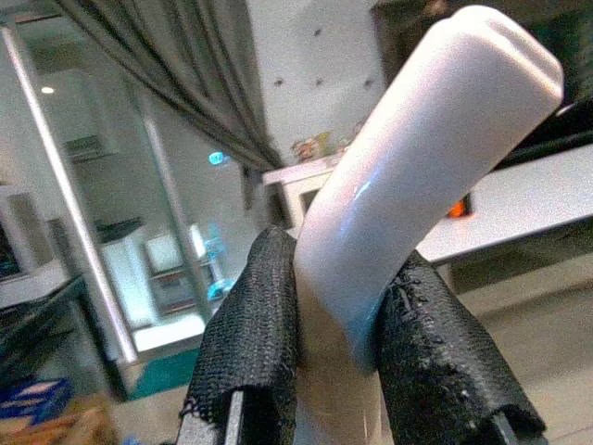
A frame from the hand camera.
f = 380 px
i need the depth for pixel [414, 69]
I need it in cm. 6.5 cm
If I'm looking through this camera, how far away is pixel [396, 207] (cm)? 6.6 cm
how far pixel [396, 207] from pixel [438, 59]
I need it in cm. 2.6 cm
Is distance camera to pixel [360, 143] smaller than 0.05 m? No
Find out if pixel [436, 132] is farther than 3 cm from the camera Yes
